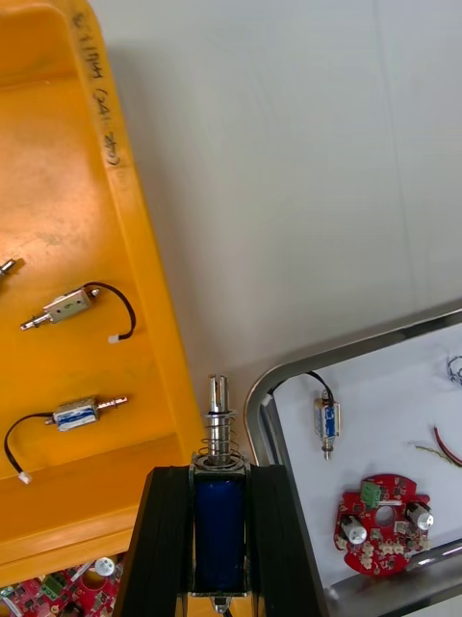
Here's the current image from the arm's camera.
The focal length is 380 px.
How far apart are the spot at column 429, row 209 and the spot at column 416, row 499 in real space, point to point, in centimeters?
25.3
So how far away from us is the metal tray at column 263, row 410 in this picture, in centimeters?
28.9
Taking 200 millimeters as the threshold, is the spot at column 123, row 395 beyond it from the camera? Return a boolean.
true
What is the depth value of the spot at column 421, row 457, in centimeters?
33.2
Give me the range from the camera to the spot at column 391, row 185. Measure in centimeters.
28.8
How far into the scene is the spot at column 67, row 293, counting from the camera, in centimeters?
26.1
